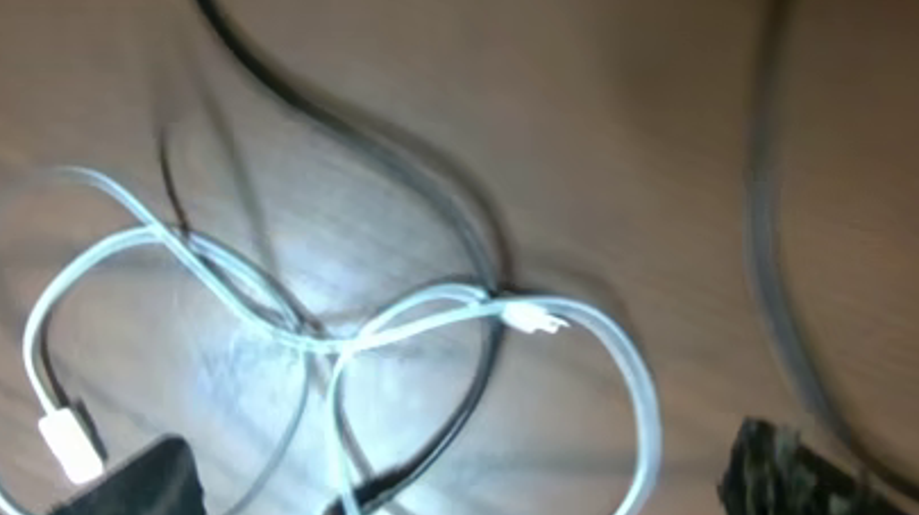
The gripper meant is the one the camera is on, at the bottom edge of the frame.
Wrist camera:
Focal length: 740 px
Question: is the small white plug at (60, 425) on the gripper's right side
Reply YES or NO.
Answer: NO.

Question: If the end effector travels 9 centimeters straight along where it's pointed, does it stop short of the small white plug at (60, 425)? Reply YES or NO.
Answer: YES.

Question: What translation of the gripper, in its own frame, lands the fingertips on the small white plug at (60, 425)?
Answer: 14.9 centimeters to the left / 11.2 centimeters down / 15.4 centimeters forward.

